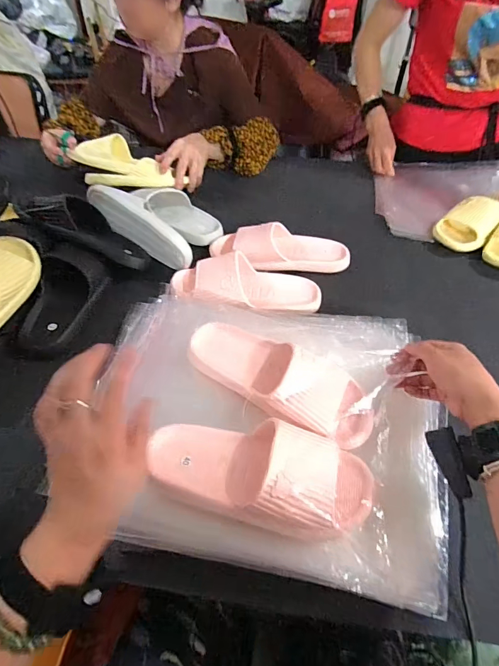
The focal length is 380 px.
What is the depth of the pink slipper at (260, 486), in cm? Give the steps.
Opposite edges: (149, 438), (372, 507)
Physical size across the view ≈ 25.4 cm
Apparent size = √((372 − 149)² + (507 − 438)²) = 233 px
Depth = focal length × physical size / apparent size = 380 × 25.4 / 233 = 41.4 cm
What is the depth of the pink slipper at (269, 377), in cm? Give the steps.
Opposite edges: (191, 339), (373, 422)
Physical size across the view ≈ 25.9 cm
Apparent size = √((373 − 191)² + (422 − 339)²) = 200 px
Depth = focal length × physical size / apparent size = 380 × 25.9 / 200 = 49.2 cm
